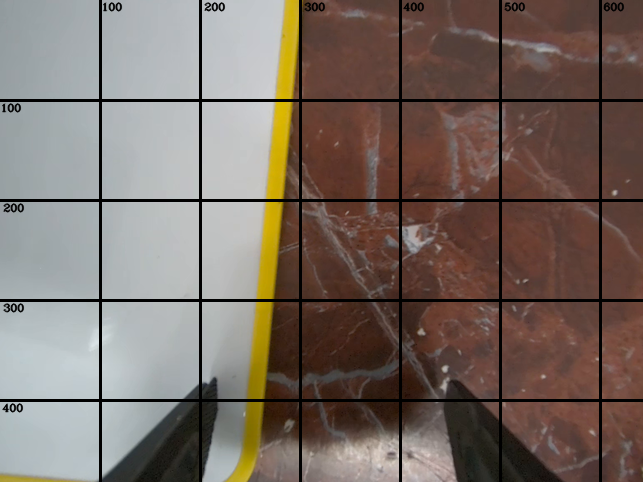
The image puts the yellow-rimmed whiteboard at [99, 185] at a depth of 9.9 cm.
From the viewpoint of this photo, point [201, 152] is 9.9 cm away.
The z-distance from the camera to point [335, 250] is 10.3 cm.
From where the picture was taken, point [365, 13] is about 10.2 cm away.
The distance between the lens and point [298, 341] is 10.3 cm.
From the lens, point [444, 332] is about 10.3 cm away.
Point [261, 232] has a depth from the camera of 10.0 cm.
